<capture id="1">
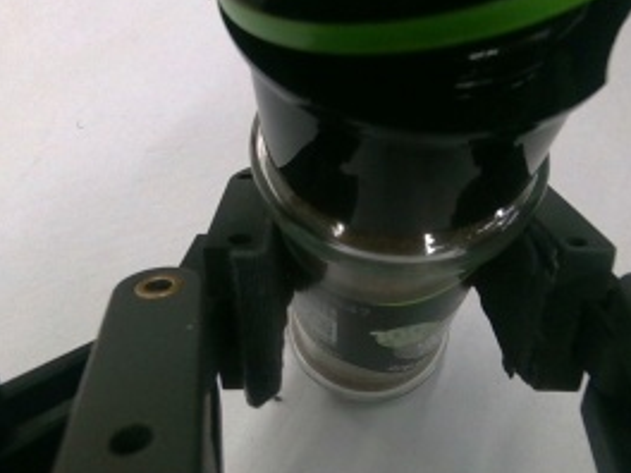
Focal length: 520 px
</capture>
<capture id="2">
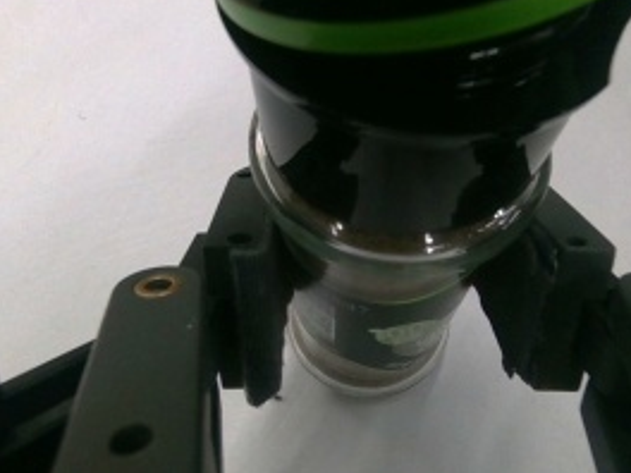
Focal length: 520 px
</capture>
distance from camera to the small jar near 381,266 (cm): 6
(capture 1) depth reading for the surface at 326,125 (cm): 5
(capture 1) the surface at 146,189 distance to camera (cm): 17
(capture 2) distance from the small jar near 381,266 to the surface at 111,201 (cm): 12
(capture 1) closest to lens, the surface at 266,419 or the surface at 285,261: surface at 285,261
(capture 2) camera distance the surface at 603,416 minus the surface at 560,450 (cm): -6
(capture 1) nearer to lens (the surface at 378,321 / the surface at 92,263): surface at 378,321
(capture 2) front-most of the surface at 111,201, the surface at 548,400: surface at 548,400
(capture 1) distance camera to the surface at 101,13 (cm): 21
